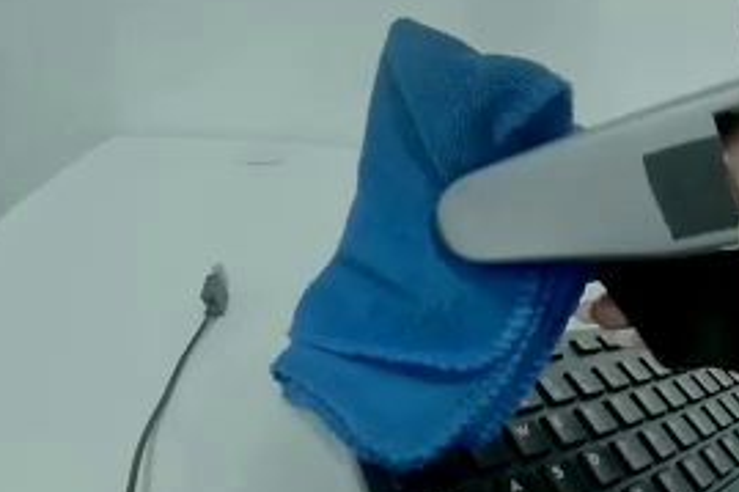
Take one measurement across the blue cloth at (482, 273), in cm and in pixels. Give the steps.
True span ≈ 7.7 cm
Edges: (348, 226), (576, 306)
Span in the image = √((576 − 348)² + (306 − 226)²) = 242 px
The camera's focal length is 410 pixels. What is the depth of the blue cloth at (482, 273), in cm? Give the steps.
Distance from the camera = focal length × true span / span in the image = 410 × 7.7 / 242 = 13.0 cm
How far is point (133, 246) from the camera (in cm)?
25.7
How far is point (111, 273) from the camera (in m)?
0.23
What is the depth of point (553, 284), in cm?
10.9
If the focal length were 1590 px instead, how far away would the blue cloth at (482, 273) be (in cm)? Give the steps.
Distance from the camera = focal length × true span / span in the image = 1590 × 7.7 / 242 = 50.6 cm
